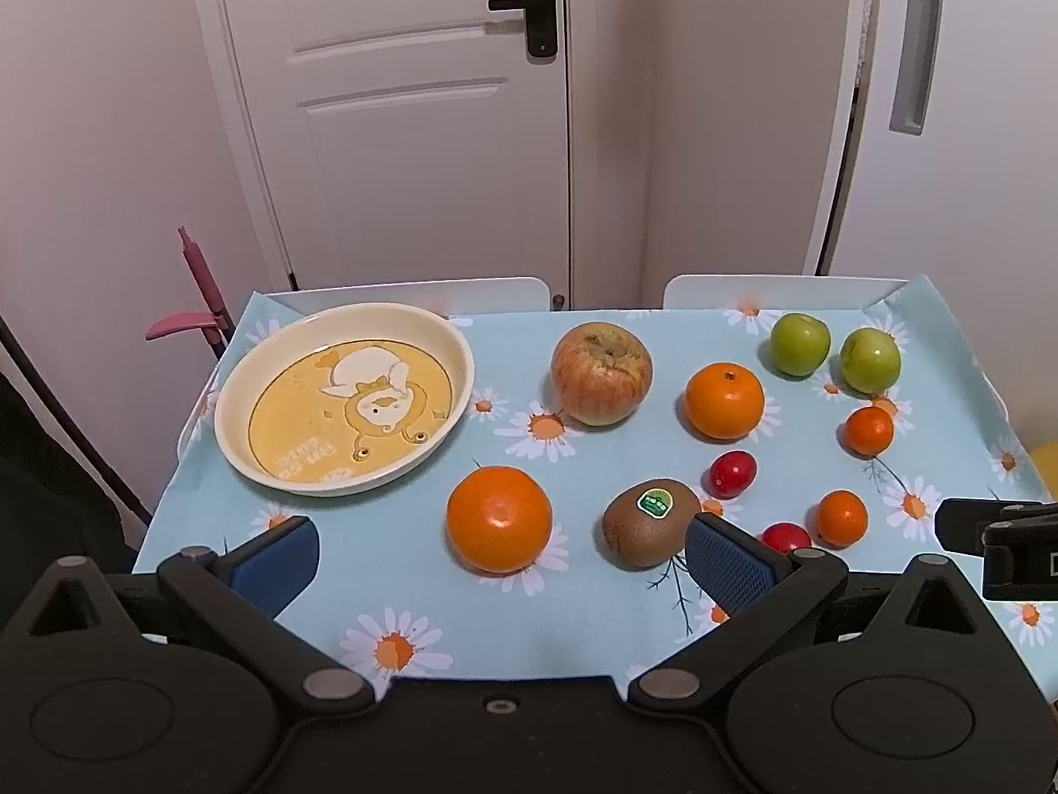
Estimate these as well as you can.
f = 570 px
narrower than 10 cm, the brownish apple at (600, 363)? yes
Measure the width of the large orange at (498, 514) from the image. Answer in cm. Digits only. 5.9
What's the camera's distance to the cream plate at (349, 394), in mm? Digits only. 440
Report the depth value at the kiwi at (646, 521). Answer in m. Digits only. 0.303
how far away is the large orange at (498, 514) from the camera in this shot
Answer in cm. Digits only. 30.4
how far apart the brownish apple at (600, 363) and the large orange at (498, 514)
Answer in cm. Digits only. 12.6
